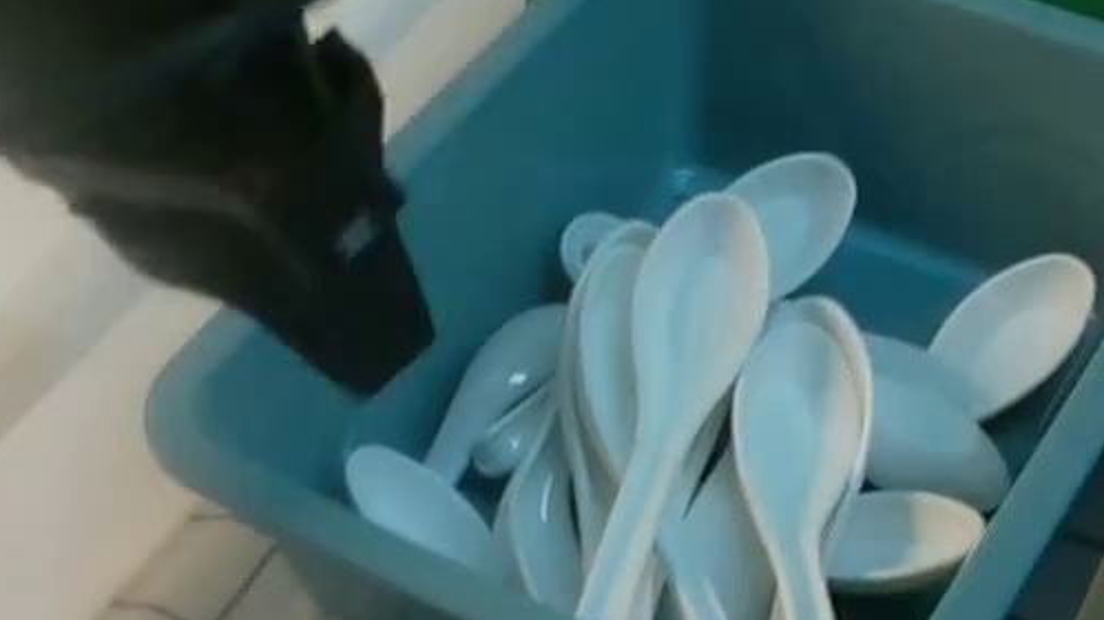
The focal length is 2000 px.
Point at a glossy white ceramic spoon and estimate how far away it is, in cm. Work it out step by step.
Pixel: (1009, 333)
Endpoints: (956, 372), (1094, 280)
Span in the image = √((1094 - 956)² + (372 - 280)²) = 166 px
True span ≈ 5.4 cm
Distance = focal length · true span / span in the image = 2000 · 5.4 / 166 = 65.1 cm
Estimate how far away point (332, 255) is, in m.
0.375
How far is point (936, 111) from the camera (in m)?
0.673
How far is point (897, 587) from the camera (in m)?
0.573
